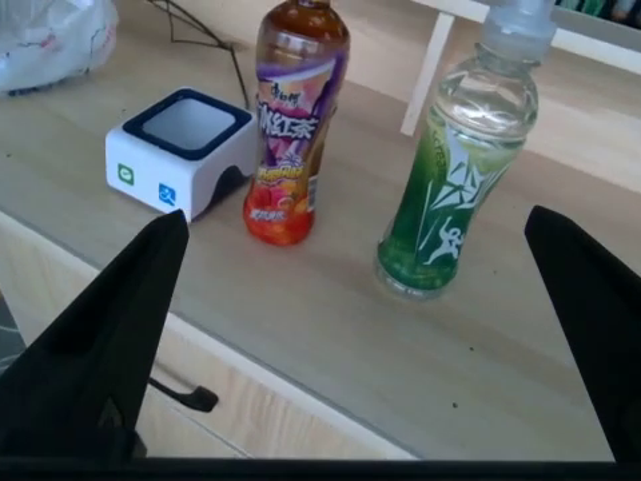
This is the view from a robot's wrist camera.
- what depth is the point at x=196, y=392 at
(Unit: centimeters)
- 36.0 centimetres
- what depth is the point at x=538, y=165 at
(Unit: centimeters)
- 56.5 centimetres
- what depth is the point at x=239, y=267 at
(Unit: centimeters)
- 36.7 centimetres
